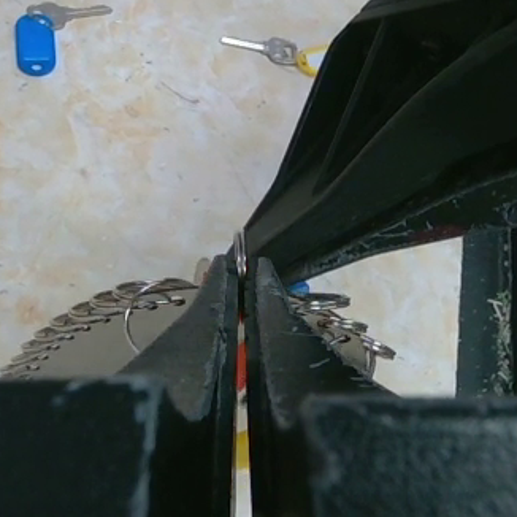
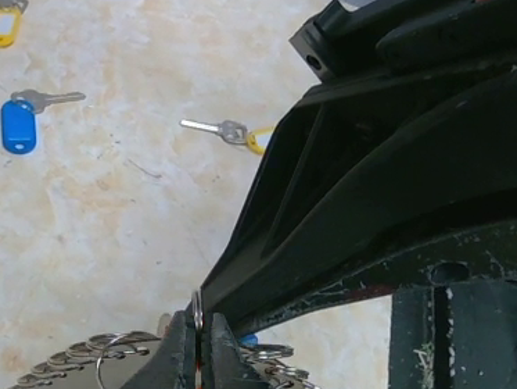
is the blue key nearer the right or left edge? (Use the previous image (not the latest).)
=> left
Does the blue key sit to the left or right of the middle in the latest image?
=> left
